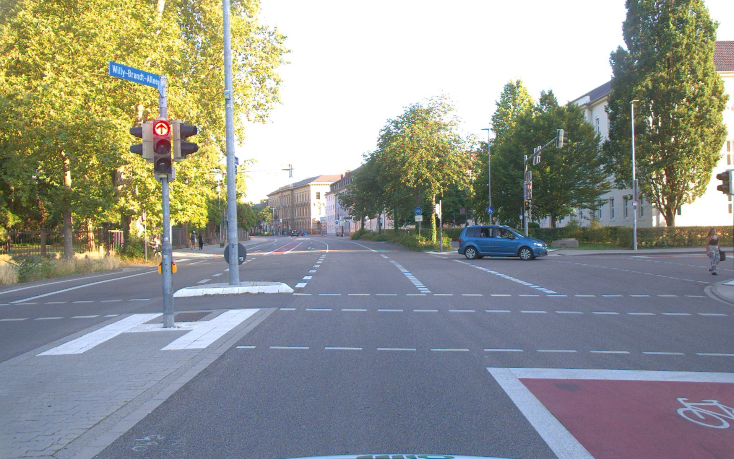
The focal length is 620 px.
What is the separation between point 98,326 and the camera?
10691mm

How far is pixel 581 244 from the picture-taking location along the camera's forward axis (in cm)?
4120

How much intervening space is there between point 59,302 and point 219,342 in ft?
29.0

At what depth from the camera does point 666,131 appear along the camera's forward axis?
39209mm

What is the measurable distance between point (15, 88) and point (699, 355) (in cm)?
2634

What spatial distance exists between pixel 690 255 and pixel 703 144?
562 inches

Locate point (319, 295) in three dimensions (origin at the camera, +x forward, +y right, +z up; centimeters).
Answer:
(1457, -126, -158)

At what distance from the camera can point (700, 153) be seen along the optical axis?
38.3 m

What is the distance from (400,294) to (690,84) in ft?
105

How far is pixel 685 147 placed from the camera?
127 ft

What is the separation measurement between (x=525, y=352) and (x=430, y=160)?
37.0 m

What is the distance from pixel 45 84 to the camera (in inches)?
1029

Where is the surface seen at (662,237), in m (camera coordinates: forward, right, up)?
(38.05, 17.84, -0.69)

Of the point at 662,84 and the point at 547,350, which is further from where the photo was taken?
the point at 662,84

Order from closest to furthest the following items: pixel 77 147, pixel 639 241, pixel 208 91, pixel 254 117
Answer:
pixel 77 147
pixel 639 241
pixel 254 117
pixel 208 91

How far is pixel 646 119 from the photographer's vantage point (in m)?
44.3

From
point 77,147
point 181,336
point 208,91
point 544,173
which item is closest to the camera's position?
point 181,336

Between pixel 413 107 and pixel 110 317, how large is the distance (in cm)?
4226

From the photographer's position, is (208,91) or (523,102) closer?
(208,91)

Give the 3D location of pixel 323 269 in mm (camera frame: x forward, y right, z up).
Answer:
(24641, -1977, -1645)

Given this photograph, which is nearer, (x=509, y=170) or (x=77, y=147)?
(x=77, y=147)

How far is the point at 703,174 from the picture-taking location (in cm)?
4241

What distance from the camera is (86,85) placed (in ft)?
91.1
